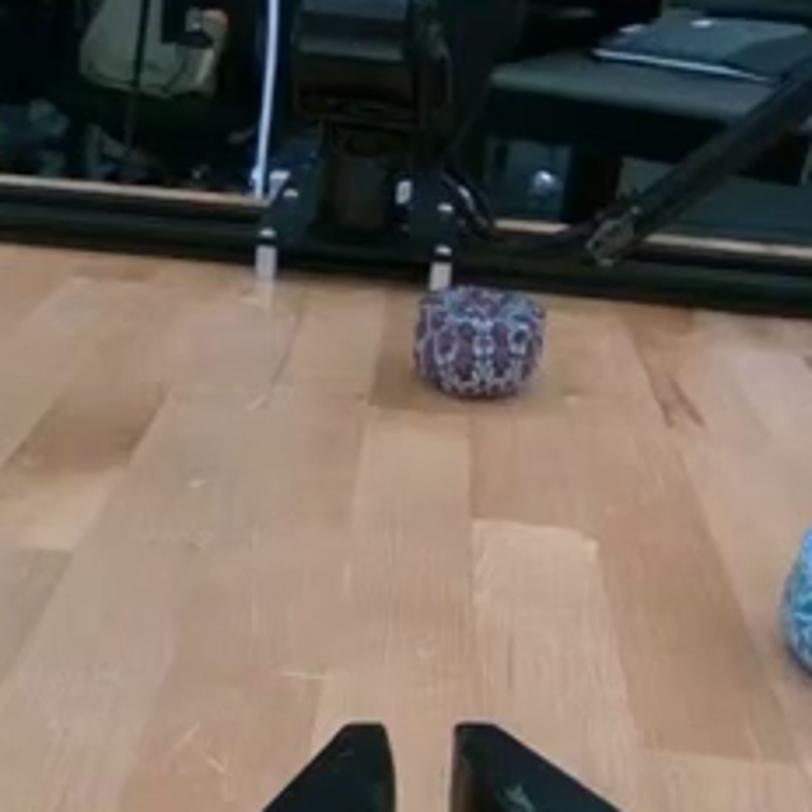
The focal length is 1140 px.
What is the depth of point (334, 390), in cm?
56.2
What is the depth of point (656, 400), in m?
0.581
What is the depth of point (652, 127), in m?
1.060
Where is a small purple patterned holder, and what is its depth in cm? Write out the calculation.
Pixel: (481, 334)
Edges: (419, 337), (541, 349)
Apparent span = √((541 − 419)² + (349 − 337)²) = 123 px
True span ≈ 5.8 cm
Distance from the camera = focal length × true span ÷ apparent span = 1140 × 5.8 ÷ 123 = 53.8 cm
